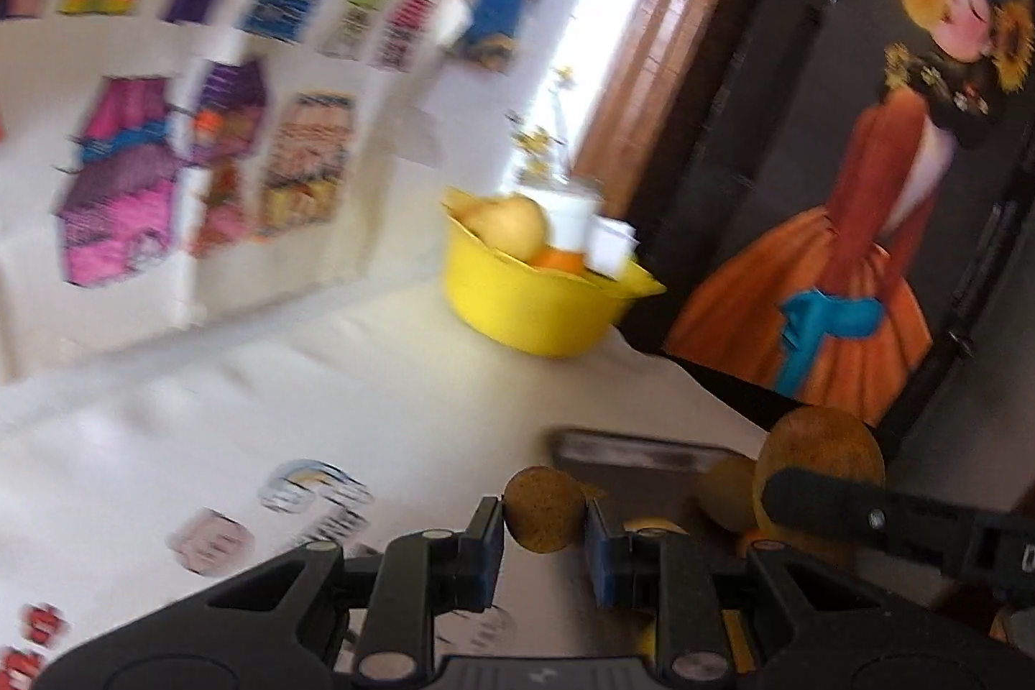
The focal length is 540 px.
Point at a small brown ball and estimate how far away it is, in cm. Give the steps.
Location: (545, 505)
Edges: (544, 466), (544, 553)
Apparent size = 553 - 466 = 87 px
Real size ≈ 2.4 cm
Distance from the camera = focal length * real size / apparent size = 540 * 2.4 / 87 = 14.9 cm
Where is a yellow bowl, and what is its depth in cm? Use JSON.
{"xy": [553, 314], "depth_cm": 43.7}
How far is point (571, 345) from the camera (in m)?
0.478
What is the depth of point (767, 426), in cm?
99.2
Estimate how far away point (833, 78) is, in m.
0.641
